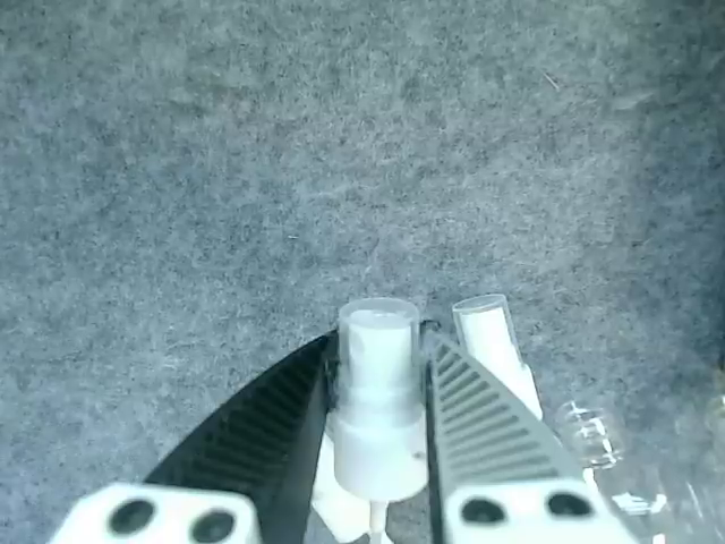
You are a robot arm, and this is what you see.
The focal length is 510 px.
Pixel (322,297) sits 7.0 inches from the camera.
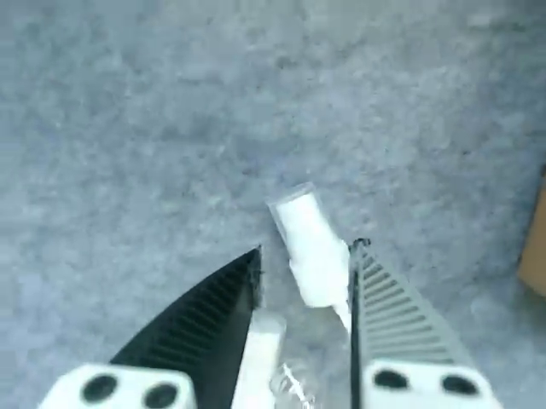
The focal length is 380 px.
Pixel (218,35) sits 5.2 inches from the camera.
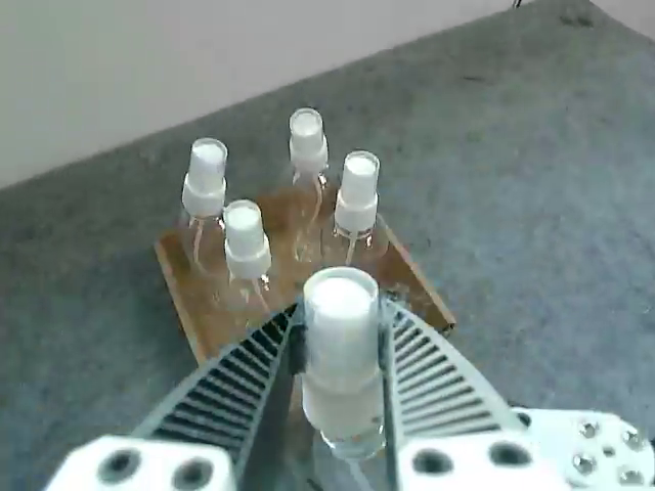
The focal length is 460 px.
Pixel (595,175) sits 17.0 inches from the camera.
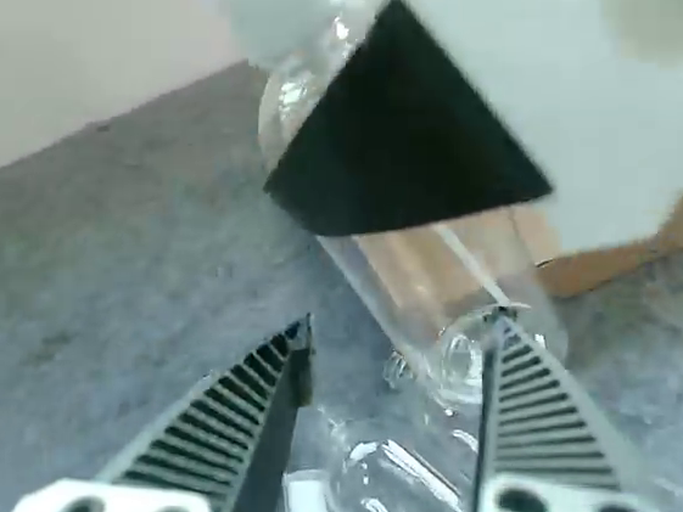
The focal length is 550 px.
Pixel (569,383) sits 3.8 inches from the camera.
